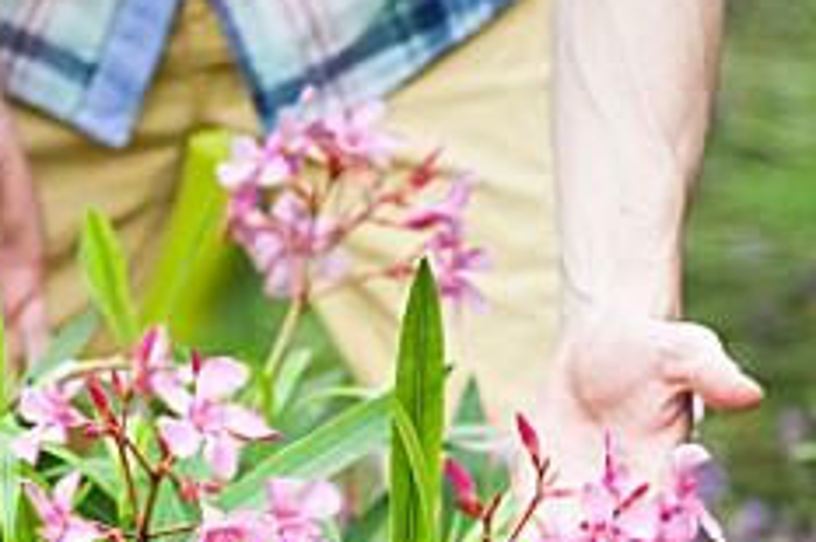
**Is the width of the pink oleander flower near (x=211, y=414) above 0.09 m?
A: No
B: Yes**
A

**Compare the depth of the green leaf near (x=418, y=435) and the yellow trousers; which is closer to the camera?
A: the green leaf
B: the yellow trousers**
A

